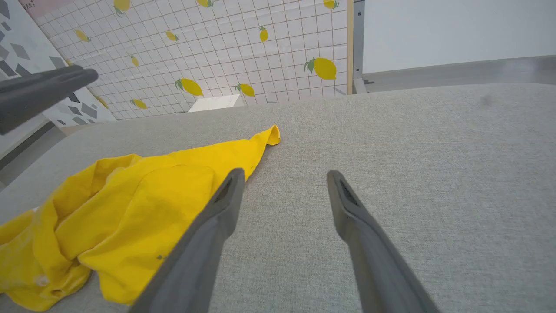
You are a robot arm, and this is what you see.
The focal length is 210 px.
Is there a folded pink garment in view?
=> no
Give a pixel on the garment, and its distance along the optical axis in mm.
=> (x=143, y=204), 182 mm
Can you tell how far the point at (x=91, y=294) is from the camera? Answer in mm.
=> 200 mm
